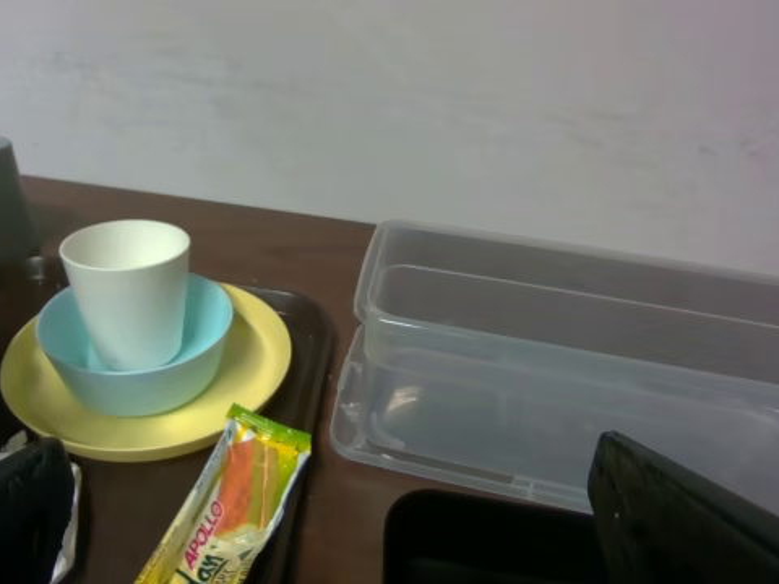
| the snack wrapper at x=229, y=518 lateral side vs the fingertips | left |
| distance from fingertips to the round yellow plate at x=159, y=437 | 9.3 in |
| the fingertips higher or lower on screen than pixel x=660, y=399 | lower |
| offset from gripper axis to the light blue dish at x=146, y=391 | 3.9 in left, 4.1 in down |
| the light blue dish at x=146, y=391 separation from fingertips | 8.9 in |
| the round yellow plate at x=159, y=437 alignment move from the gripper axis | 3.7 in left, 5.3 in down |
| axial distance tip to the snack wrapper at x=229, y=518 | 4.4 in |
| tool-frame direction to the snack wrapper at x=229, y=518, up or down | down |
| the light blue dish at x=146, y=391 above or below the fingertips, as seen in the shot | above |
